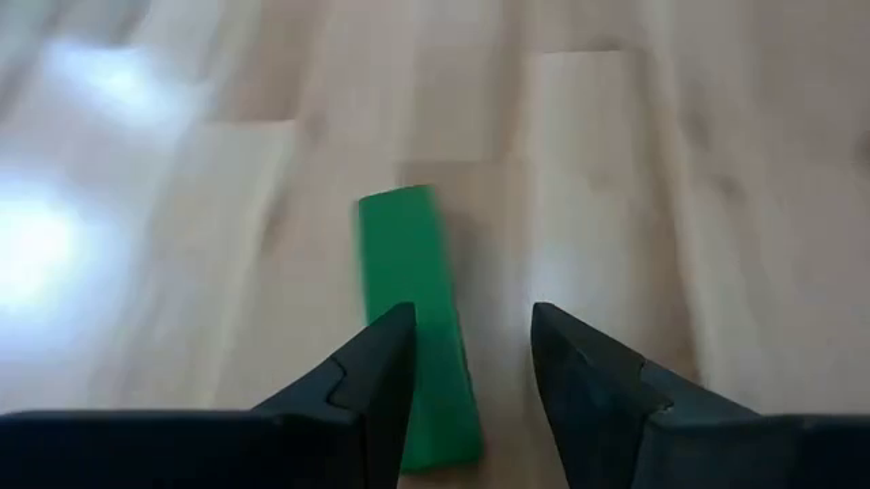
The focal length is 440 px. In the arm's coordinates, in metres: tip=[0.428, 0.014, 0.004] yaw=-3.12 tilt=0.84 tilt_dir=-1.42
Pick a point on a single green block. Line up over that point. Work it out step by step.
Single green block: at (409, 291)
Spot straight below the gripper: (481, 340)
Error right in the picture ≈ -0.018 m
Error up in the picture ≈ 0.009 m
Picture right, in the arm's axes = (cos(yaw), sin(yaw)) = (cos(-3.12), sin(-3.12)) = (-1.000, -0.022)
Picture up, in the arm's axes = (-sin(yaw), cos(yaw)) = (0.022, -1.000)
Move = error right × picture right + error up × picture up = -0.018 × (-1.000, -0.022) + 0.009 × (0.022, -1.000) = (0.018, -0.009) m
Goal = tip + move = (0.428, 0.014) + (0.018, -0.009) = (0.446, 0.005) m
Length of the move = √(0.018² + (-0.009)²) = 0.02012 m
Lined up to begin with (within 0.02 m)? 0.02012 ≥ 0.02, so no
